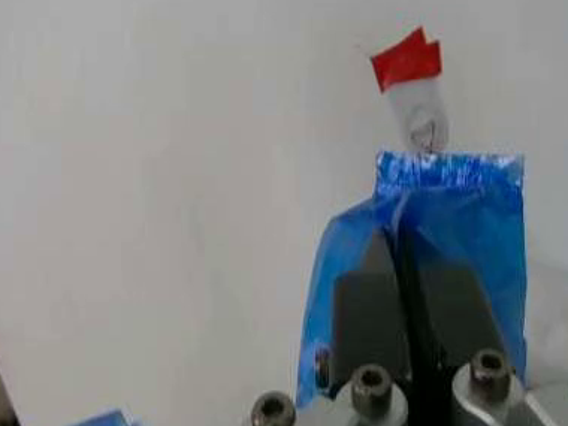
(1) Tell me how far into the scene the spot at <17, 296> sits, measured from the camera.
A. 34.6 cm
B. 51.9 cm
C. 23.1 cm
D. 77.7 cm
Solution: D.
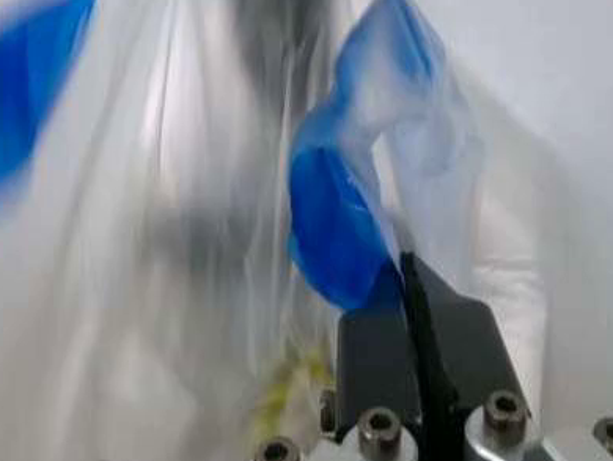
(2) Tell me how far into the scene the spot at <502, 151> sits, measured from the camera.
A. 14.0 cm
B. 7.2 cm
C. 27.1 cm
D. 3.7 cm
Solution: C.
